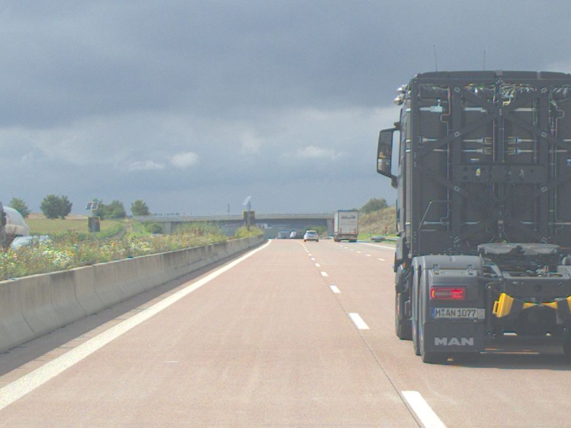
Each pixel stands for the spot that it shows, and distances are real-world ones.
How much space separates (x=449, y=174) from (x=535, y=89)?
4.98 feet

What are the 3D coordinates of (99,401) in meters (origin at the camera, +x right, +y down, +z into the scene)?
(-1.63, 1.63, 18.14)

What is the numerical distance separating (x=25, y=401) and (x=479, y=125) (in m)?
9.56

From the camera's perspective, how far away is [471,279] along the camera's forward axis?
21.8 meters

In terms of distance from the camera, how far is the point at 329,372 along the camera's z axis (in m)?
21.9

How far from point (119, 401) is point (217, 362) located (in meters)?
5.21

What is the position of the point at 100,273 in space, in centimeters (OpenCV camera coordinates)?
(-324, 103, 3633)

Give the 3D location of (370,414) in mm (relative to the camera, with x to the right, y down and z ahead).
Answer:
(699, 1639, 17064)

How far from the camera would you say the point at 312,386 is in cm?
1995

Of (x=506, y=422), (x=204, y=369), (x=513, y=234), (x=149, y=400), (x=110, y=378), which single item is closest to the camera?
(x=506, y=422)

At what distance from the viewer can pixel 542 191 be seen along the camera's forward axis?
2568 centimetres

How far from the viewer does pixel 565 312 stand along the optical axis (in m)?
21.3

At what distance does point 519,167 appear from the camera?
2564 centimetres

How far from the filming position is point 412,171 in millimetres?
28192

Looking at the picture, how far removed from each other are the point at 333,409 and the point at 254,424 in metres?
1.43

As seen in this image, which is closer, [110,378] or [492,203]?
[110,378]

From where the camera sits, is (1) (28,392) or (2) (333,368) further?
(2) (333,368)

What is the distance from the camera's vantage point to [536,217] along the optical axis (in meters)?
25.6

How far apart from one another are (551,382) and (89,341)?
8.37 meters

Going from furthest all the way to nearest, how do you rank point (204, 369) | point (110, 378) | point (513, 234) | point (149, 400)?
point (513, 234) > point (204, 369) > point (110, 378) > point (149, 400)

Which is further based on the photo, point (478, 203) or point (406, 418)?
point (478, 203)

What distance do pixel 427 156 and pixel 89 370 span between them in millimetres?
6394

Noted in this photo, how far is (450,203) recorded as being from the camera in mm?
25820
